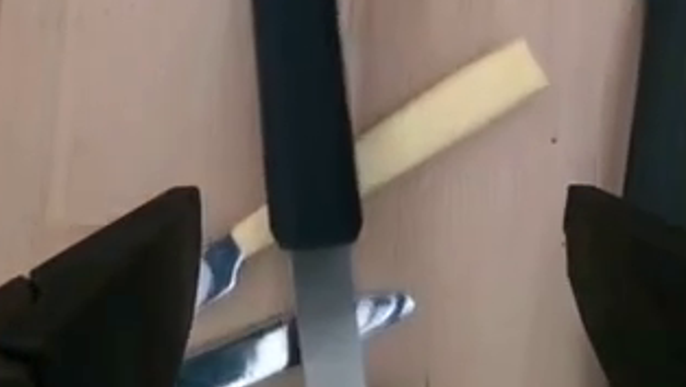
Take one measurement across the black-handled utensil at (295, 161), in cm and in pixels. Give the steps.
True span ~ 2.5 cm
Opposite edges: (265, 165), (352, 154)
Span in pixels = sqrt((352 - 265)**2 + (165 - 154)**2) = 88 px
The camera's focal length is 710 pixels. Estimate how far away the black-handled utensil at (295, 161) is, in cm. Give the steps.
Distance = focal length * true span / span in pixels = 710 * 2.5 / 88 = 20.2 cm
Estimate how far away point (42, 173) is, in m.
0.216
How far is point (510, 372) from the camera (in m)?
0.232
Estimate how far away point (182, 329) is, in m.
0.096
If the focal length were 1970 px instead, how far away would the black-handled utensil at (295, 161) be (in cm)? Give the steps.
Distance = focal length * true span / span in pixels = 1970 * 2.5 / 88 = 56.0 cm
